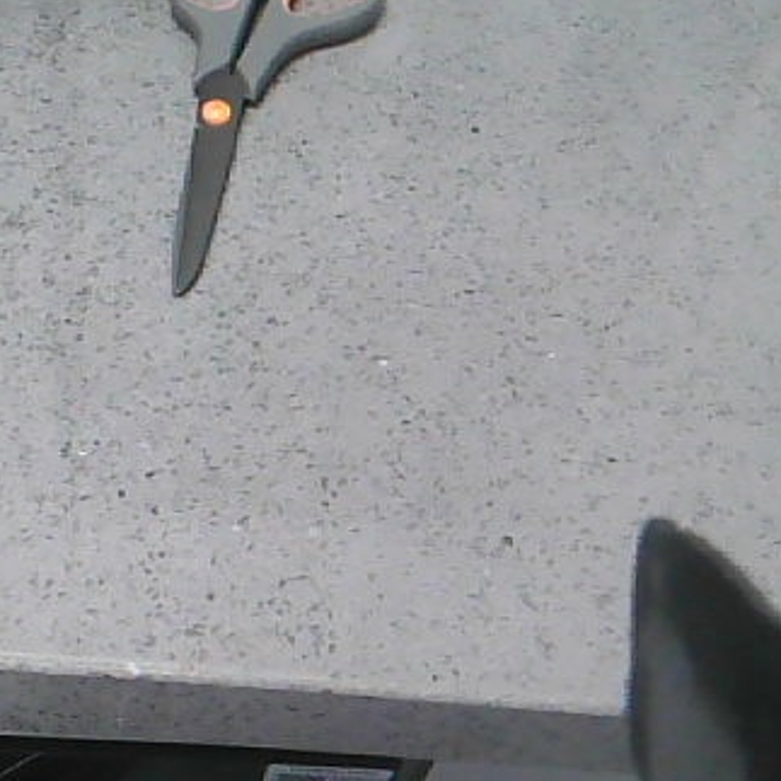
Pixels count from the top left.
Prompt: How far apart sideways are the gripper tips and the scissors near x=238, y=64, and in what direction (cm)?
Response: left 2.2 cm

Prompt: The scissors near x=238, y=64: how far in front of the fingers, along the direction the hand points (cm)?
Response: 33.3 cm

